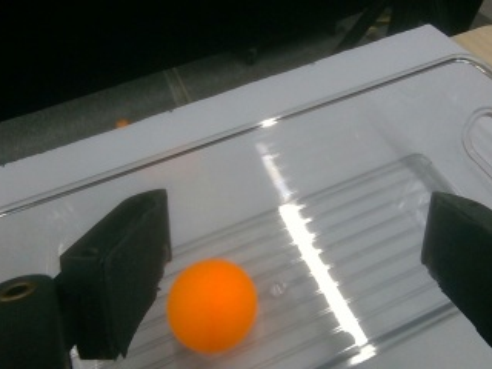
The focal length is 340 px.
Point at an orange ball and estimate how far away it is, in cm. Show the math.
Pixel: (212, 305)
Edge pixels: (166, 305), (257, 305)
Size in the image = 257 − 166 = 91 px
Real size ≈ 3.9 cm
Depth = focal length × real size / size in the image = 340 × 3.9 / 91 = 14.6 cm
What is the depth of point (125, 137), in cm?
24.9
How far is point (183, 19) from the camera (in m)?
1.058
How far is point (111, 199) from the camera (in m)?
0.215
